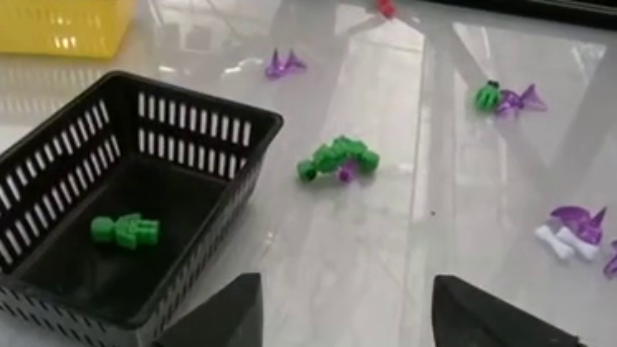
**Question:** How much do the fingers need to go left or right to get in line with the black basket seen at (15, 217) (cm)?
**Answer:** left by 15.1 centimeters

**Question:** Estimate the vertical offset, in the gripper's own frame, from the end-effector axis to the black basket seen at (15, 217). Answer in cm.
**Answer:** down by 4.0 centimeters

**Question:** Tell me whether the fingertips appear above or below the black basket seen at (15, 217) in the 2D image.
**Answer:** below

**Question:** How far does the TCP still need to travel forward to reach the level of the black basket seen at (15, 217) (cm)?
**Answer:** 14.7 centimeters

